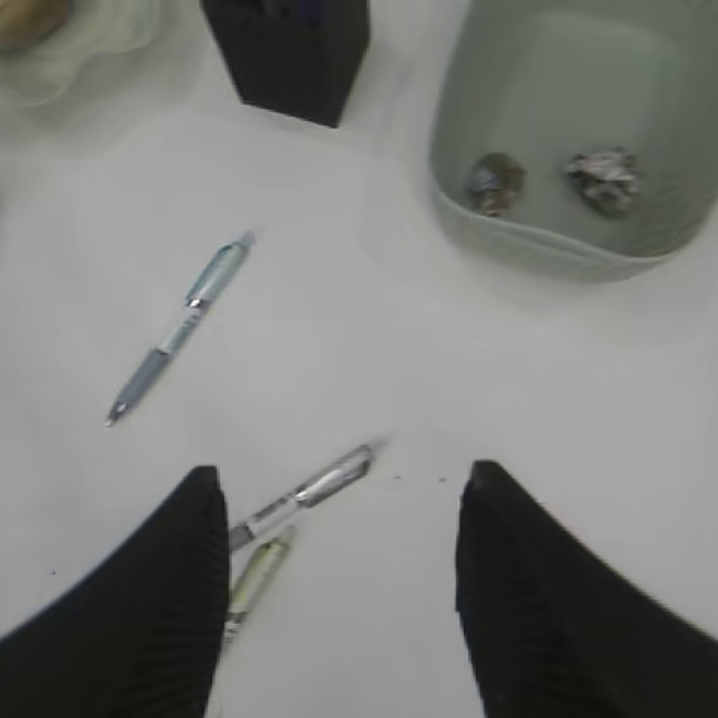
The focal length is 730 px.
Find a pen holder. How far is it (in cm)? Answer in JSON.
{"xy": [293, 53], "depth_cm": 41.8}
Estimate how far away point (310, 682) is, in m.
0.425
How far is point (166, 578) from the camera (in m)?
0.084
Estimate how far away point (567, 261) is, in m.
0.394
